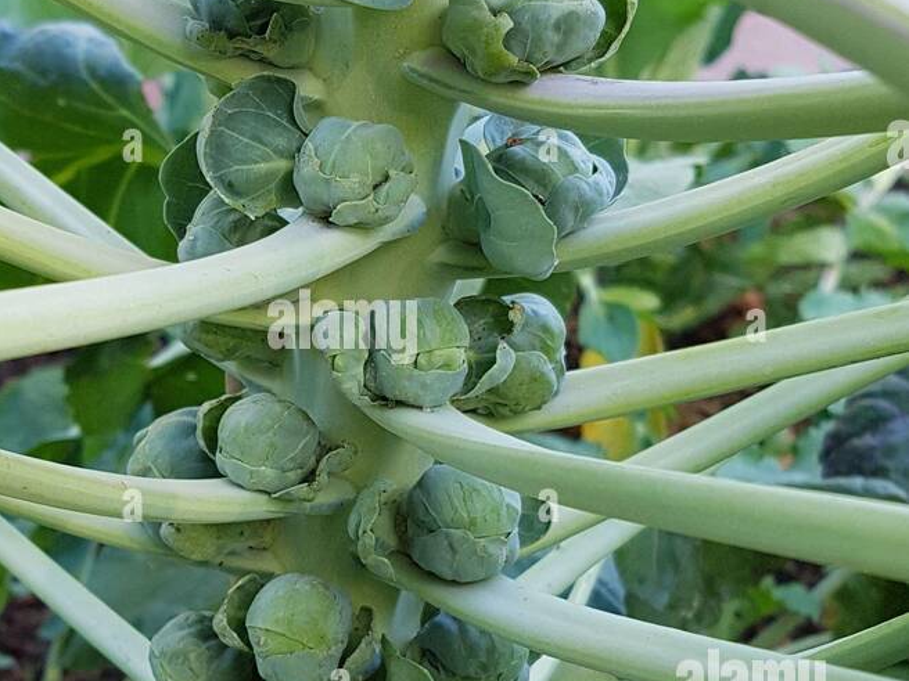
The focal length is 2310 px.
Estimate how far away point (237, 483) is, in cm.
53.6
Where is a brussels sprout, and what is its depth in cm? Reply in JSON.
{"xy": [530, 193], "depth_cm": 51.4}
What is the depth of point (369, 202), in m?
0.498
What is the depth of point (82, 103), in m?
0.797
